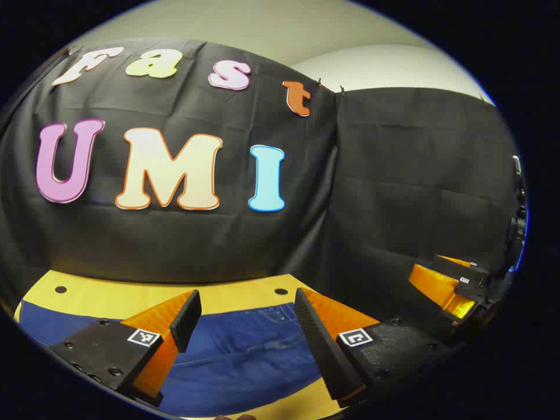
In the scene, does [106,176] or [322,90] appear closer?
[106,176]

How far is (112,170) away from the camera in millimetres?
381

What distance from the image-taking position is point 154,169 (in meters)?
0.470

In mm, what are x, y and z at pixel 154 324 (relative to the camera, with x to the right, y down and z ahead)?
(-65, 72, 66)

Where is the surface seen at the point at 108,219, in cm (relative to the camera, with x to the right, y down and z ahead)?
(-51.4, 2.8, 38.6)

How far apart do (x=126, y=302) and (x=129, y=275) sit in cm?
14.6

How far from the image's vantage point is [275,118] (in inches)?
28.40

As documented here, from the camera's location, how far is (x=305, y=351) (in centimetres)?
34.1

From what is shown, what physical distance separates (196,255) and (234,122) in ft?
1.908

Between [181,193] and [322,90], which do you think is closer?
[181,193]

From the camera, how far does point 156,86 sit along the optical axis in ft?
1.332

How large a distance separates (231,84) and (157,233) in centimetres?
71.9

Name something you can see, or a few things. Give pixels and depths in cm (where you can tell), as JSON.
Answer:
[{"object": "black cloth wall", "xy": [402, 192]}, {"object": "yellow table", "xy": [122, 294], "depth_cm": 35.4}]

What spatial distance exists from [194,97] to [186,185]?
38.1 centimetres

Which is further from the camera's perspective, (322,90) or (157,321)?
(322,90)

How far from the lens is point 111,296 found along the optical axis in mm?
319

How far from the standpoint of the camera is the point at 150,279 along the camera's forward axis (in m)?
0.494

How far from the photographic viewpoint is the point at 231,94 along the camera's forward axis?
0.595 metres
